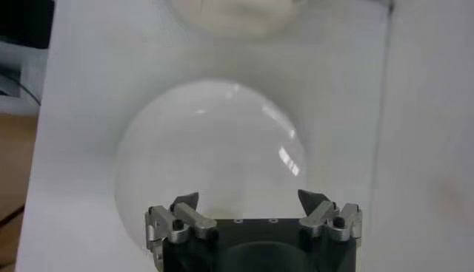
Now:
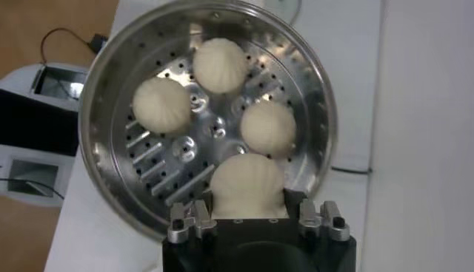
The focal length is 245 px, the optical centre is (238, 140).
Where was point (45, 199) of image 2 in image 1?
[10, 100]
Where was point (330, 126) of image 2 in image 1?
out of view
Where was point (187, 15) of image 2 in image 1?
out of view
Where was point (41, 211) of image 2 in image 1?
[3, 128]
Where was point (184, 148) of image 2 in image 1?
out of view
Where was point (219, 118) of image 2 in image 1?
out of view
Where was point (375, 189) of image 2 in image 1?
[398, 27]
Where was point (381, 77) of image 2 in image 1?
out of view
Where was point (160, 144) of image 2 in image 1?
out of view
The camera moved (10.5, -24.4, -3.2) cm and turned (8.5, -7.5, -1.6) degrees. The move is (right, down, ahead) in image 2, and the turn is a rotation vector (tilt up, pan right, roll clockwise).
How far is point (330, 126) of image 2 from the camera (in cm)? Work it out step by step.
Match in image 1: out of view, so can't triangulate
Depth by eye ~ 28.9 cm
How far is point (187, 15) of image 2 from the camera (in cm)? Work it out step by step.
Match in image 1: out of view, so can't triangulate
Depth by eye ~ 30.9 cm
